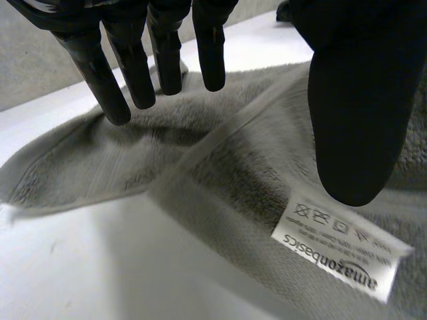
| viewer distance to point column 11, row 57 | 52 centimeters. |
| viewer distance to point column 43, row 104 | 50 centimeters. |
| viewer distance to point column 232, row 17 | 79 centimeters. |
| viewer distance to point column 262, row 49 | 45 centimeters. |
| viewer distance to point column 1, row 120 | 47 centimeters. |
| viewer distance to point column 44, row 98 | 54 centimeters. |
